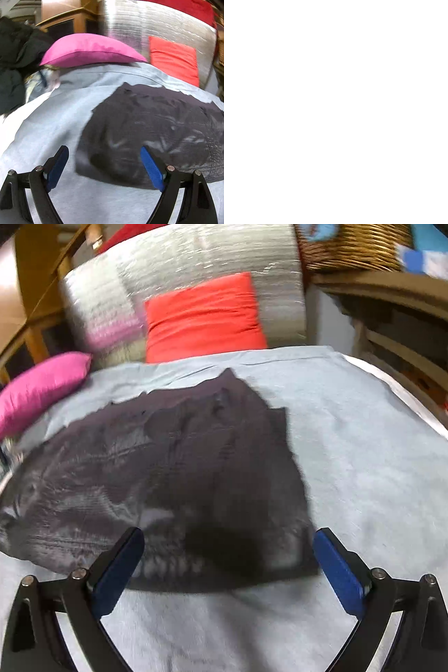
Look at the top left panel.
[request] Find the distance between the pink pillow near <90, 50> and the camera.
[reply] 29.7 cm
[request] What is the depth value of the surface at <83, 146>?
[reply] 14.5 cm
[request] Distance from the pink pillow near <90, 50> to the surface at <94, 178>?
[reply] 34.2 cm
[request] Which of the surface at <152, 203> or the surface at <104, 65> is the shorter distance from the camera?
[reply] the surface at <152, 203>
[request] what depth is the surface at <94, 178> at
[reply] 12.6 cm
[request] Please verify whether the lens is less than 6 cm from the surface at <89, 182>. (Y/N)
[reply] N
[request] From this vantage point, how far off is the surface at <112, 69>?
[reply] 39.1 cm
